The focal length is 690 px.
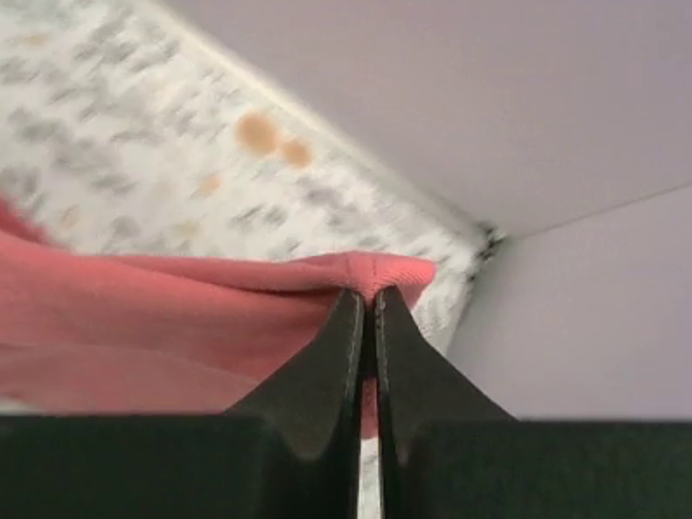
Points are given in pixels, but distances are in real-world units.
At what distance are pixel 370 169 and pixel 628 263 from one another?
254 millimetres

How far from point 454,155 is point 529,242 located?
0.432 feet

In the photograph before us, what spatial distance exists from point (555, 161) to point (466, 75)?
0.380 feet

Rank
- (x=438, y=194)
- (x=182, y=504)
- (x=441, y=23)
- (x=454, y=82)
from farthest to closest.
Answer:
(x=438, y=194), (x=454, y=82), (x=441, y=23), (x=182, y=504)

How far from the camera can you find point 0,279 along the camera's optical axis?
0.163m

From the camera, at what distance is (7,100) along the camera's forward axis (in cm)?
52.5

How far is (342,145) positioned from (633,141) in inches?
10.47

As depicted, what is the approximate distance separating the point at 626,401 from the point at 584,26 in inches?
10.43

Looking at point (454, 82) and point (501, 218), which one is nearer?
point (454, 82)

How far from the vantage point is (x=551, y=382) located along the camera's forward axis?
1.847 feet

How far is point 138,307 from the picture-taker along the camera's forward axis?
6.28 inches

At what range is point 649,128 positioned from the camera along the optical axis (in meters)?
0.506

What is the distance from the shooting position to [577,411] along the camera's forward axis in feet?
1.711

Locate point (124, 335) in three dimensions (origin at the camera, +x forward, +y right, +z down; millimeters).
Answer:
(165, -52, 18)

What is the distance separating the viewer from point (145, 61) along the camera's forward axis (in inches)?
22.87

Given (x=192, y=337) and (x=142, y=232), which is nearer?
(x=192, y=337)

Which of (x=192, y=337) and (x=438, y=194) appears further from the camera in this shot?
(x=438, y=194)

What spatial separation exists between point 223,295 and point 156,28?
501 mm

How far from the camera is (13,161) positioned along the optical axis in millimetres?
519

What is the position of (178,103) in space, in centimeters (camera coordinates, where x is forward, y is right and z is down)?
(58.8, -14.4, -13.5)

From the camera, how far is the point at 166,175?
572 millimetres

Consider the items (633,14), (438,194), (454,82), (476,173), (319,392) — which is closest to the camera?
(319,392)

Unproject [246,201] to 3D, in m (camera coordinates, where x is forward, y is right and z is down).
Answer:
(0.601, -0.086, -0.052)
